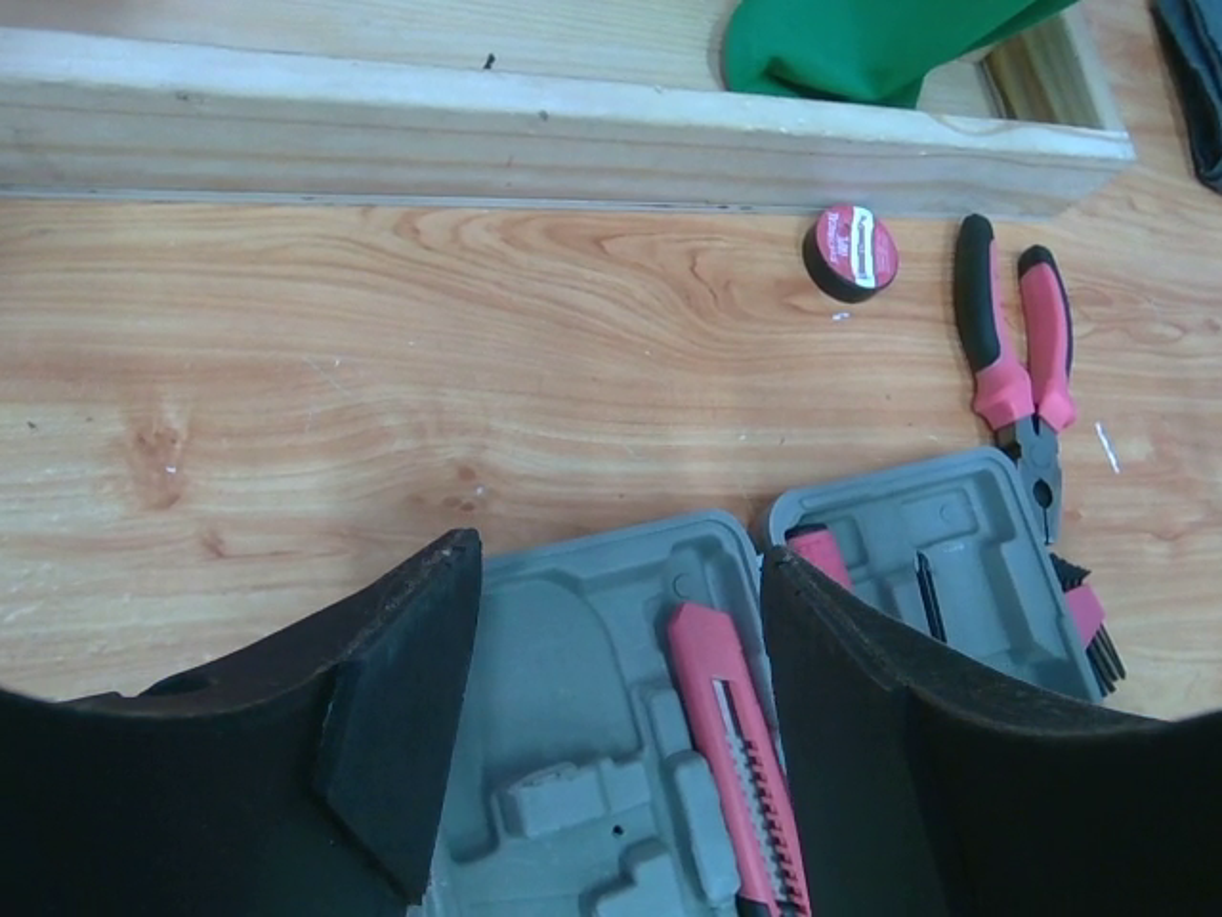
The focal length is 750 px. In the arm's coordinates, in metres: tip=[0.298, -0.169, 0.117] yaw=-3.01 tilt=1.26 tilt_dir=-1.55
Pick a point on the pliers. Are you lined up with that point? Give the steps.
Pliers: pixel (1024, 402)
Going straight down, the gripper lands at: (519, 625)
Gap right in the picture ~ 0.211 m
Gap up in the picture ~ 0.109 m
Picture right, in the arm's axes = (cos(yaw), sin(yaw)) = (cos(-3.01), sin(-3.01)) = (-0.991, -0.131)
Picture up, in the arm's axes = (-sin(yaw), cos(yaw)) = (0.131, -0.991)
Move = gap right * picture right + gap up * picture up = 0.211 * (-0.991, -0.131) + 0.109 * (0.131, -0.991) = (-0.195, -0.136) m
New position = tip + move = (0.298, -0.169) + (-0.195, -0.136) = (0.103, -0.305) m
Length of the move = sqrt((-0.195)**2 + (-0.136)**2) = 0.238 m
Lined up (within 0.02 m)? 0.238 >= 0.02, so no
